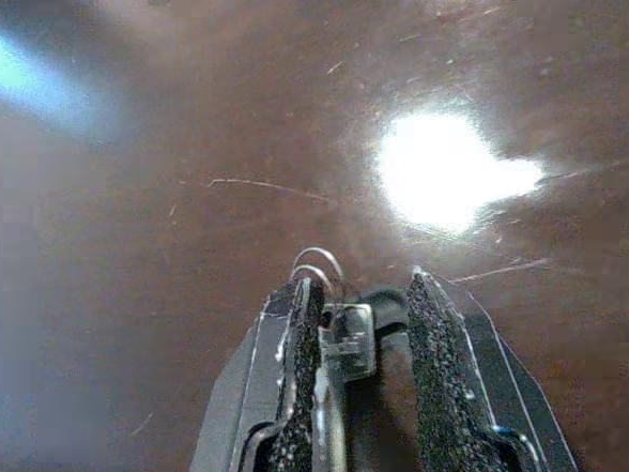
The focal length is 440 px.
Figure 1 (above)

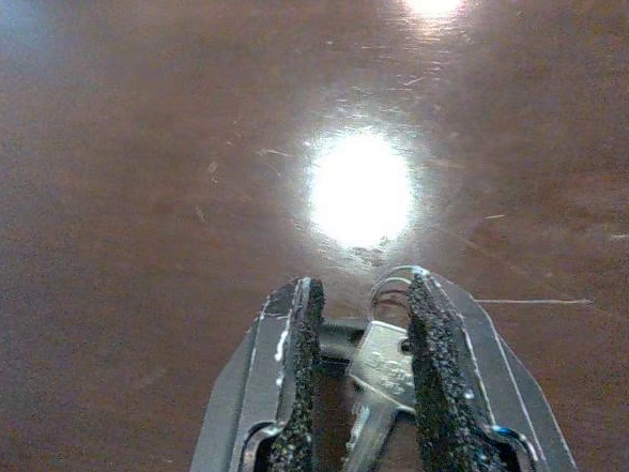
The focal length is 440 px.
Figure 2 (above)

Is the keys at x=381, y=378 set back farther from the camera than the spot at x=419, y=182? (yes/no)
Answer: No.
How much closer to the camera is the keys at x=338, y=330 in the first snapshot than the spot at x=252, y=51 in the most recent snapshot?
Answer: 66 millimeters.
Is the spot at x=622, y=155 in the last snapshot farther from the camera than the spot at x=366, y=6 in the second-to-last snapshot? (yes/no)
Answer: No.
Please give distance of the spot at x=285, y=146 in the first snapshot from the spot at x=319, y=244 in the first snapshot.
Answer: 39 millimeters.
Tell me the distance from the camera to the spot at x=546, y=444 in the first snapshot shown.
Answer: 62 millimeters.
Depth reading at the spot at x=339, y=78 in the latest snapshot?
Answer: 169 millimeters.
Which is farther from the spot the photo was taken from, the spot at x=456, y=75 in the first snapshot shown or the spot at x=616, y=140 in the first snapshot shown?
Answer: The spot at x=456, y=75 in the first snapshot shown.
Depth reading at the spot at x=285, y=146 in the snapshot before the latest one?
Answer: 150 millimeters.
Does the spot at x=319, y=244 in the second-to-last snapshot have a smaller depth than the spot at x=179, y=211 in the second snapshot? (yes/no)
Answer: Yes.
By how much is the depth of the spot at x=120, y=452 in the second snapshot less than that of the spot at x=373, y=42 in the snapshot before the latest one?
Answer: 22 millimeters.
